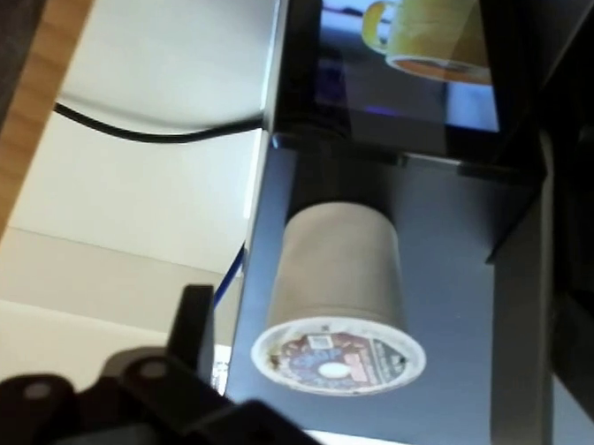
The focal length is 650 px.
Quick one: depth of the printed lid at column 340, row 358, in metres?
0.184 meters
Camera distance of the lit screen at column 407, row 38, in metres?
0.218 meters
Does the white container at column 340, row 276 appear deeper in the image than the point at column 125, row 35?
no
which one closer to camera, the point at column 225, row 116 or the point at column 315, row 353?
the point at column 315, row 353
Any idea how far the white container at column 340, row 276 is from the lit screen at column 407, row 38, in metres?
0.088 meters
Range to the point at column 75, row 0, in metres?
0.126 meters
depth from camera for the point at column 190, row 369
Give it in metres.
0.115 meters
